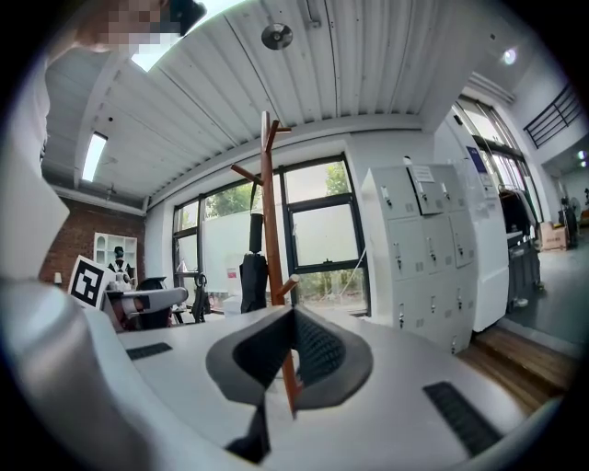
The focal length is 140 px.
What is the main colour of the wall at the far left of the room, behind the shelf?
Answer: Reddish brown
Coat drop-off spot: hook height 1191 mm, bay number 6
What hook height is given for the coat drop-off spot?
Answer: 1191 mm
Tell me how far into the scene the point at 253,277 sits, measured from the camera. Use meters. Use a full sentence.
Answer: From the viewpoint of this photo, the point at 253,277 is 0.29 m away.
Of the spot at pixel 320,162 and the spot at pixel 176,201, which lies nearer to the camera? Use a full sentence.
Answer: Between the spot at pixel 176,201 and the spot at pixel 320,162, the nearer to the camera turns out to be the spot at pixel 320,162.
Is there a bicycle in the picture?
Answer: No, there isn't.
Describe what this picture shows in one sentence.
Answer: A fisheye view of an indoor room with a wooden coat stand in front of large windows, a block of lockers to the right, and part of the gripper in the foreground.
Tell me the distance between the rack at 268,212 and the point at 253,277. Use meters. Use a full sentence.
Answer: As the crow flies, the rack at 268,212 to the point at 253,277 is 0.16 m.
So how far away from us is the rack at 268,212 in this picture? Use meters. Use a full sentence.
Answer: In this image, the depth of the rack at 268,212 is roughly 0.33 m.
